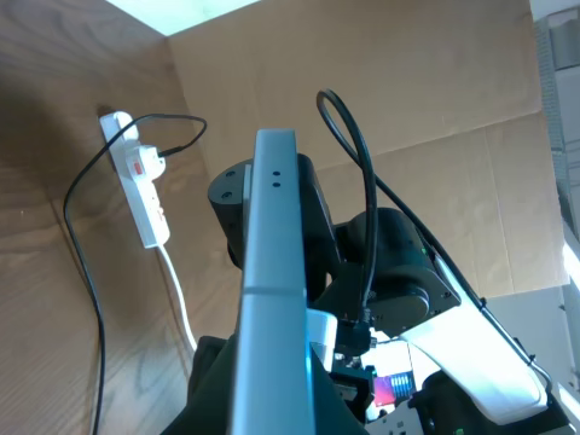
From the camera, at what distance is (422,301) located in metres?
0.256

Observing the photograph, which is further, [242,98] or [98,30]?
[242,98]

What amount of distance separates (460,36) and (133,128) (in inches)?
27.61

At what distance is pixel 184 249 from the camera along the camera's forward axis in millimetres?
746

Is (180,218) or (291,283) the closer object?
(291,283)

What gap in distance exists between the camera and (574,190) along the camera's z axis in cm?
304.5

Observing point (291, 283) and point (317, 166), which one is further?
point (317, 166)

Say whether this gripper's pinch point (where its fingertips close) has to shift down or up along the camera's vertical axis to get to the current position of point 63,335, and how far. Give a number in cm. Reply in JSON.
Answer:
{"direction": "down", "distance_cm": 8.5}

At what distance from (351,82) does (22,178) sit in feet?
2.343

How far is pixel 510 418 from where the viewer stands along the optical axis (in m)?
0.360

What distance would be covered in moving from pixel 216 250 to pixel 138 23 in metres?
0.520

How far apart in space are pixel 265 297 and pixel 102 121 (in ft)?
1.845

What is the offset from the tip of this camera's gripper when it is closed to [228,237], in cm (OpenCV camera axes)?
(-3.2, -2.1, 15.7)

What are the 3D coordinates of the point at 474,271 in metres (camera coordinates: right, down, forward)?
(0.440, 0.129, 0.970)

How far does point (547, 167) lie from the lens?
35.30 inches

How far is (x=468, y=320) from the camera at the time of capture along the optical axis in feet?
0.979

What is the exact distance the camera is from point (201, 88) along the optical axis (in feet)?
3.115

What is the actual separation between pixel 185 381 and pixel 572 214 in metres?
3.378

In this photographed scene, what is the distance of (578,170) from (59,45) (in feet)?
11.424

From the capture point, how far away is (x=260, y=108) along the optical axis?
0.942 m

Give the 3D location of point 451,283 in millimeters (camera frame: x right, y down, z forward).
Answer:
(119, 49, 298)

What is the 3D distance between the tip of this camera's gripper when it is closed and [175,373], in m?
0.563

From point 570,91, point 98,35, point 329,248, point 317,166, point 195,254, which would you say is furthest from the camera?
point 570,91

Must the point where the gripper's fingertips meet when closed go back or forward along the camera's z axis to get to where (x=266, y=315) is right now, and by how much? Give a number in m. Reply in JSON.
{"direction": "back", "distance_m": 0.021}

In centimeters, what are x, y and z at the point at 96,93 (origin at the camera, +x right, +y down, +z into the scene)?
(-28.5, -18.2, 55.6)

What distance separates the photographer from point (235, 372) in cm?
6.5

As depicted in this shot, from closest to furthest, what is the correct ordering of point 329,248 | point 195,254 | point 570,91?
point 329,248 → point 195,254 → point 570,91
